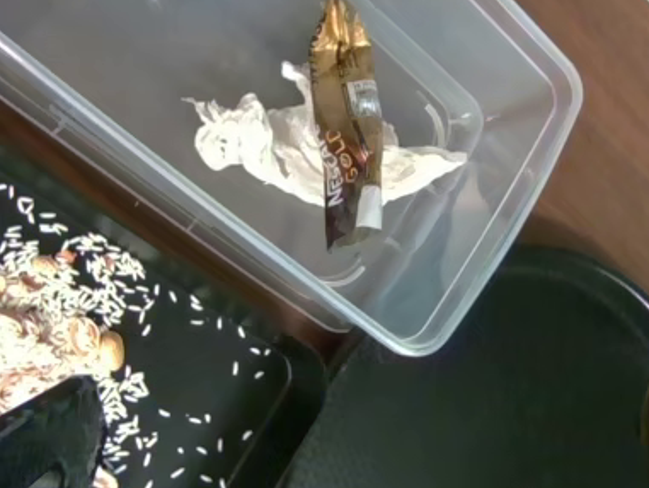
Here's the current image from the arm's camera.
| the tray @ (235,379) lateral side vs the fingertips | Left |
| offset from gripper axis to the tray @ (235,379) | 0.079 metres to the left and 0.152 metres down |
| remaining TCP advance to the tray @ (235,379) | 0.167 metres |
